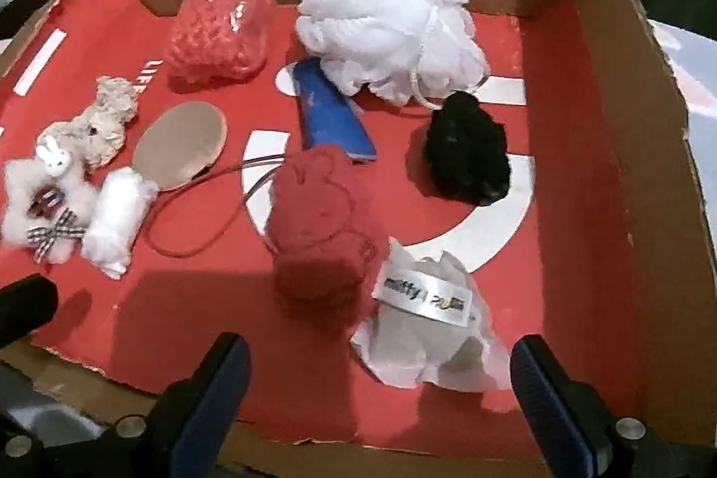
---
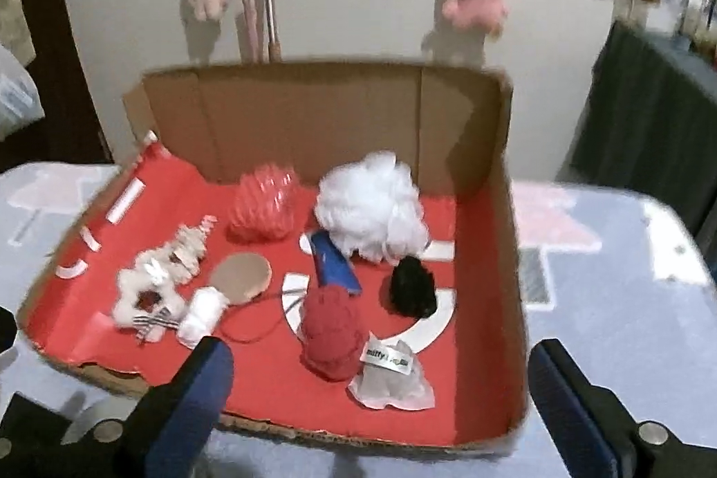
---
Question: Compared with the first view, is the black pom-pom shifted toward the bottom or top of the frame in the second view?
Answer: bottom

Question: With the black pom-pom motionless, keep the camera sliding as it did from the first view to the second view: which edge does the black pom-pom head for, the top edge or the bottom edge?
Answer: the bottom edge

